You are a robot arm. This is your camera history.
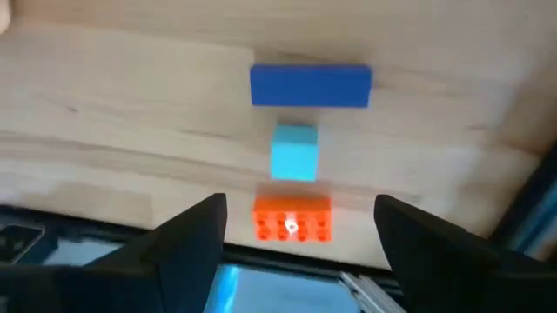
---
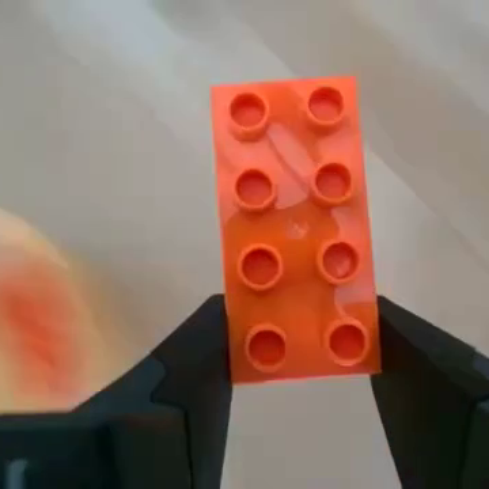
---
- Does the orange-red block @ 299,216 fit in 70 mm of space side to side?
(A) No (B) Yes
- (B) Yes
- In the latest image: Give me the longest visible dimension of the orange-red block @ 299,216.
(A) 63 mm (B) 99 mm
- (A) 63 mm
